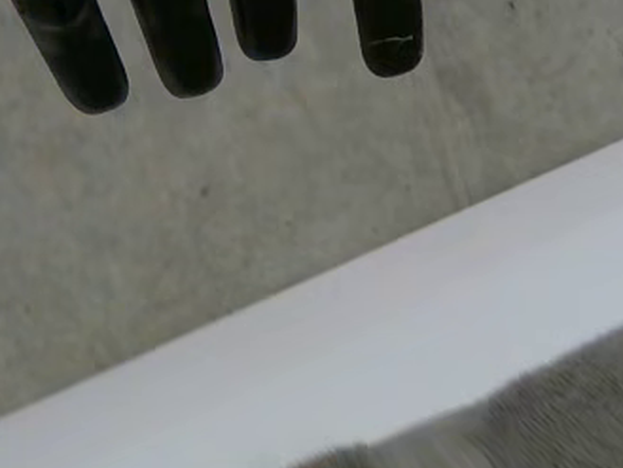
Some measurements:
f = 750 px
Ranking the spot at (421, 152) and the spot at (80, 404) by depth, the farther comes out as the spot at (421, 152).
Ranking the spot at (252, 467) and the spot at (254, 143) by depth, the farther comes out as the spot at (254, 143).
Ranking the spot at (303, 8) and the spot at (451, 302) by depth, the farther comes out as the spot at (303, 8).
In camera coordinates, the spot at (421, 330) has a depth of 475 mm.
